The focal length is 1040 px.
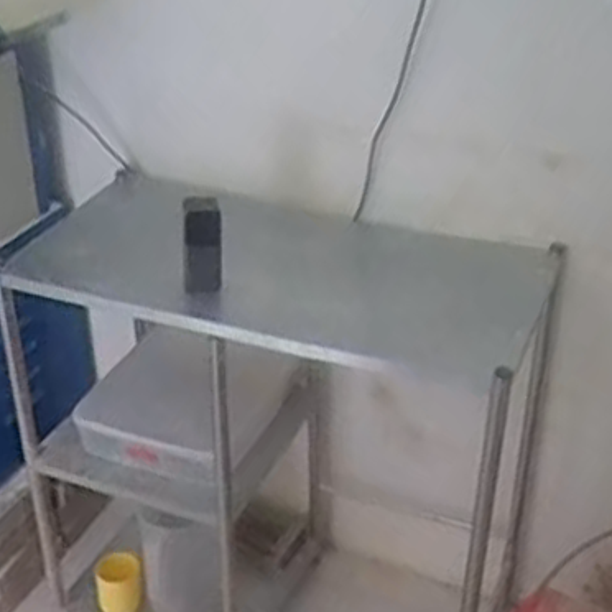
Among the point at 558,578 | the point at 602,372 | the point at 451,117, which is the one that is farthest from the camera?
the point at 558,578

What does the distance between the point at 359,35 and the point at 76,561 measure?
126.1 centimetres

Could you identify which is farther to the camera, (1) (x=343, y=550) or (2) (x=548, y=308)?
(1) (x=343, y=550)

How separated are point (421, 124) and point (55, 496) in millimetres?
1054

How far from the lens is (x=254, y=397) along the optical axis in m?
1.847

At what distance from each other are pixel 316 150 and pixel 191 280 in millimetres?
311

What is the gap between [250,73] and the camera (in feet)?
5.263

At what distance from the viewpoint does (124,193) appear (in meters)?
1.676

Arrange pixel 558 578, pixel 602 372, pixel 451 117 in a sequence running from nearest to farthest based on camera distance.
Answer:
pixel 451 117
pixel 602 372
pixel 558 578

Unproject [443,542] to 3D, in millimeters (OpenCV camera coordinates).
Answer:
(260, 446, 1961)

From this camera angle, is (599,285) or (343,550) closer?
(599,285)

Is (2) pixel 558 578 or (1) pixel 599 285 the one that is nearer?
(1) pixel 599 285

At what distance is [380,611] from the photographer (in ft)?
6.733

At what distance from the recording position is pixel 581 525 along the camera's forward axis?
183.0 centimetres

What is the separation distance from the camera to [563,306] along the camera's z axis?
5.324ft

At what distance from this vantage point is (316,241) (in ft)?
5.491

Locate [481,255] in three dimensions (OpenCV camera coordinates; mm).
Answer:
(264, -75, 1580)

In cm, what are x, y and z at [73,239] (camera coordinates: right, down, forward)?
(-34.6, -9.9, 154.7)

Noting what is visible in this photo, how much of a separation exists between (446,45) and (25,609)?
49.57 inches

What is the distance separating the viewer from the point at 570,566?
1.859 m

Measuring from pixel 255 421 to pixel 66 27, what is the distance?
745 mm

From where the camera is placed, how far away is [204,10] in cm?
158.1

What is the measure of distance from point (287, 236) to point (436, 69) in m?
0.376
